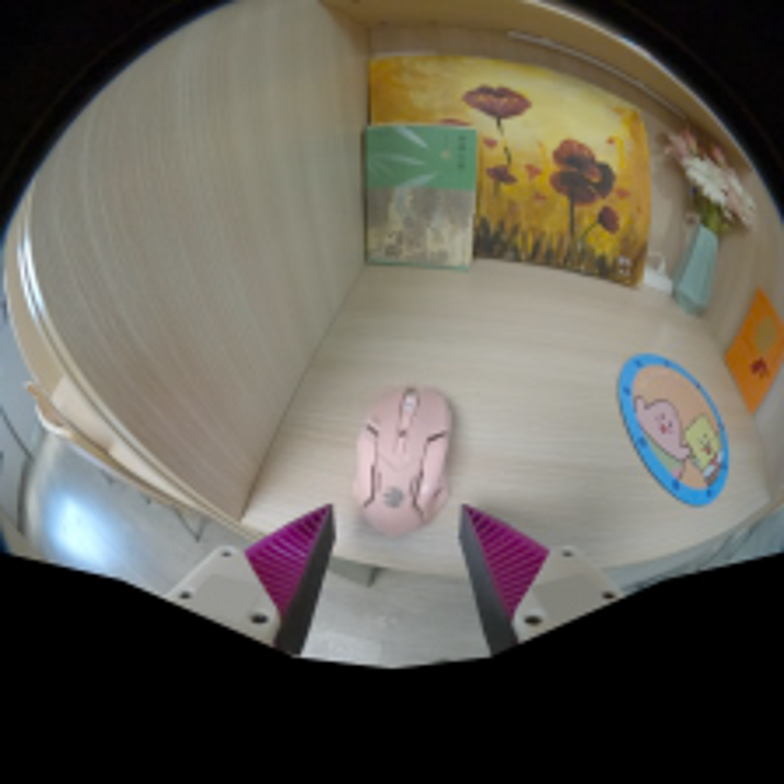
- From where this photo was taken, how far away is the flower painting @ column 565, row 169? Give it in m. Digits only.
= 0.324
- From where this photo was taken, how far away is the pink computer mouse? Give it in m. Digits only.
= 0.207
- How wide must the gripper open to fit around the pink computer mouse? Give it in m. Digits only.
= 0.057
